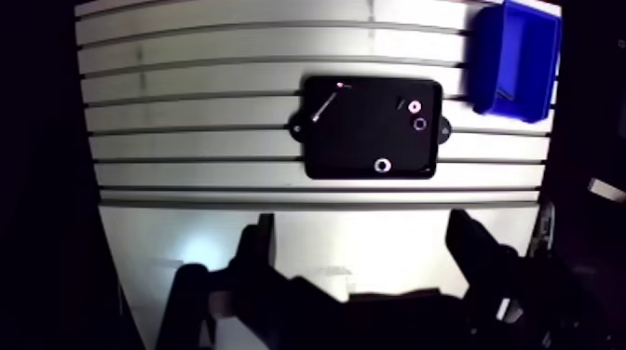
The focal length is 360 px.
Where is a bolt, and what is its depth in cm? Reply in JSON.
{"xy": [322, 106], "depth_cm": 49.5}
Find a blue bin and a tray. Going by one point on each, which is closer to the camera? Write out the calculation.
Blue bin: at (483, 58), depth ≈ 44.3 cm
Tray: at (363, 144), depth ≈ 52.2 cm
Comparison: 44.3 < 52.2
Closer to the camera: blue bin
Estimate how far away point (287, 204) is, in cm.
56.6
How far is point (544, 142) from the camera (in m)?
0.507
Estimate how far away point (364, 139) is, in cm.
51.9
